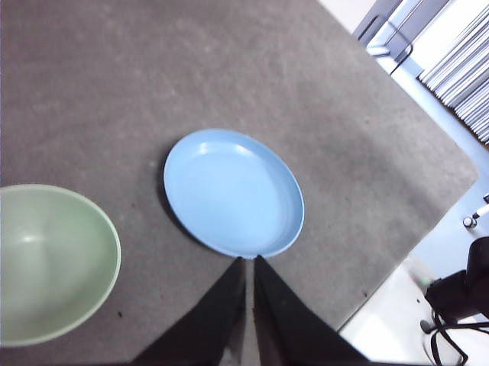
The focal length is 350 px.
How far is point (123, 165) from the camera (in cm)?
43.0
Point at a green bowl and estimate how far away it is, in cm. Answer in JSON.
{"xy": [59, 243], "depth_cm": 34.9}
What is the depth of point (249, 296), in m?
0.402
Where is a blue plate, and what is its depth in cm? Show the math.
Pixel: (233, 194)
Endpoints: (170, 152), (296, 236)
Size in pixels = sqrt((296 - 170)**2 + (236 - 152)**2) = 151 px
Actual size ~ 19.7 cm
Depth = focal length * actual size / size in pixels = 350 * 19.7 / 151 = 45.7 cm
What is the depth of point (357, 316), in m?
0.458
